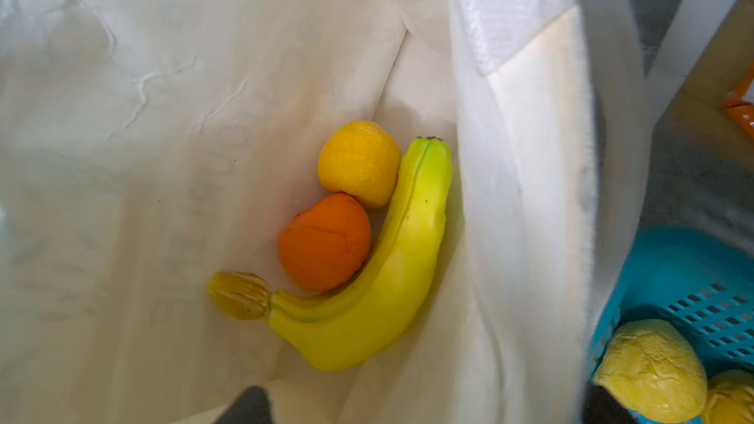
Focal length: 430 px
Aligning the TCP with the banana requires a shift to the left.
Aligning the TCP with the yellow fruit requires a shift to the left.
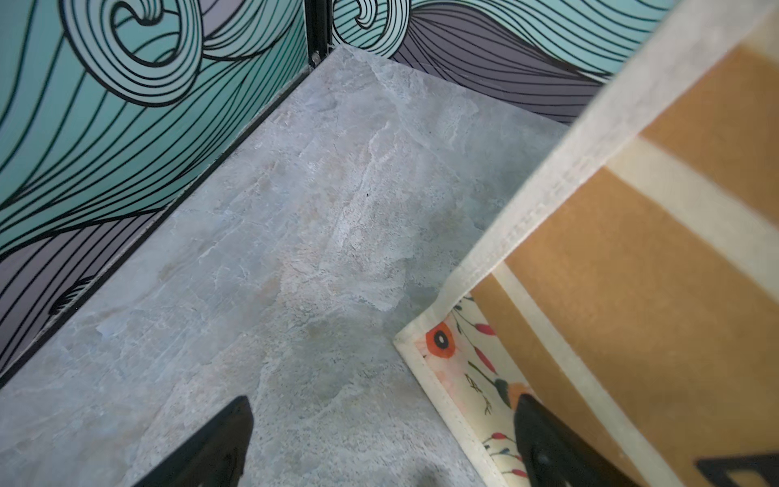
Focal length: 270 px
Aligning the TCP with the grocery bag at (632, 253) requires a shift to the right.
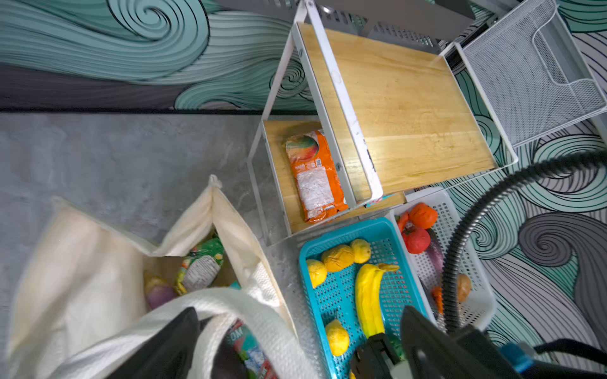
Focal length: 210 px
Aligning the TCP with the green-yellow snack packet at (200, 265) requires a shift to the left.
